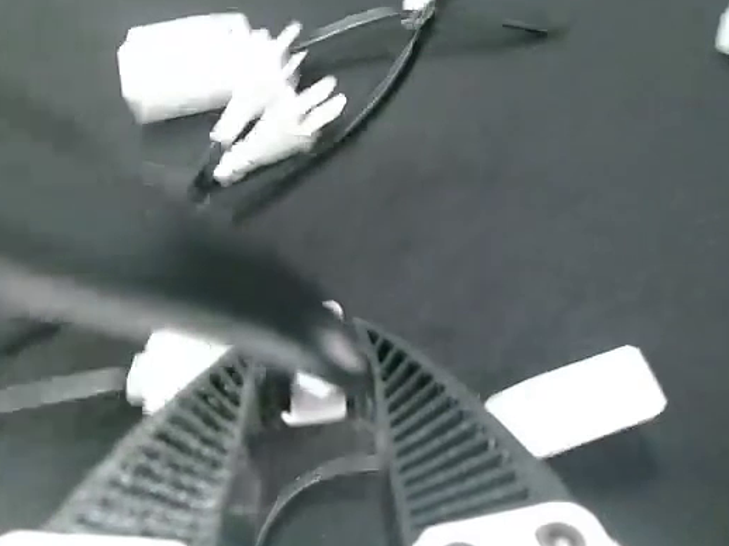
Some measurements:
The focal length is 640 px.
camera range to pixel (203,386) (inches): 4.2
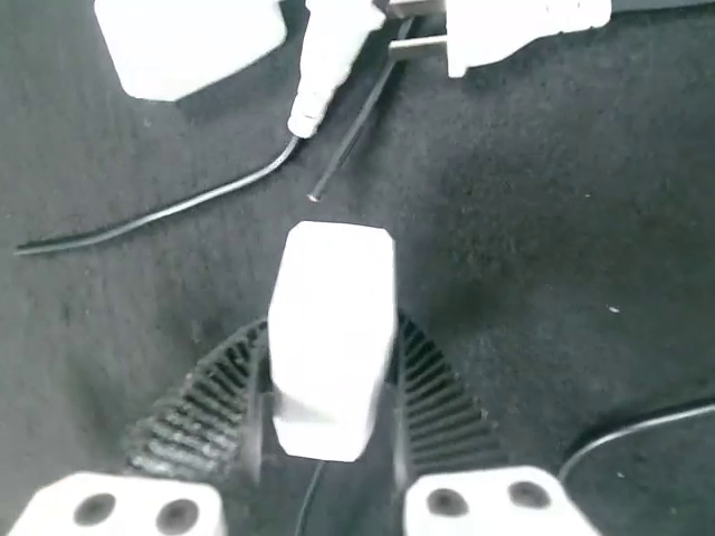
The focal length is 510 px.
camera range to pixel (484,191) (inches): 5.7
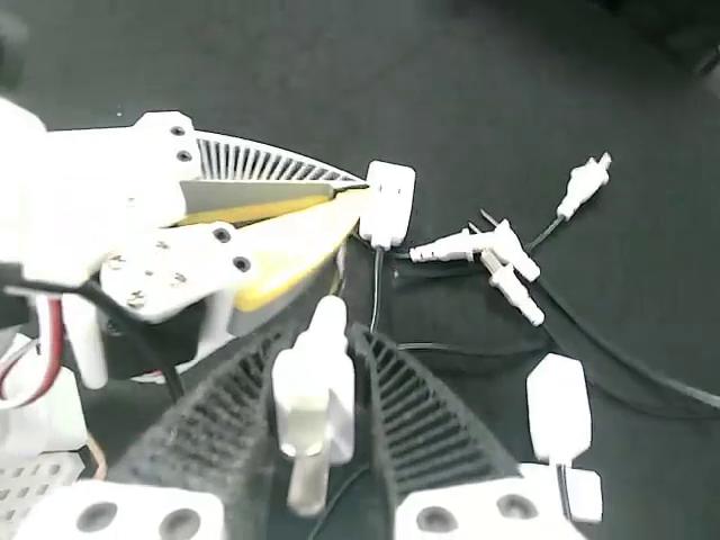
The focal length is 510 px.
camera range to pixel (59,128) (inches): 13.5
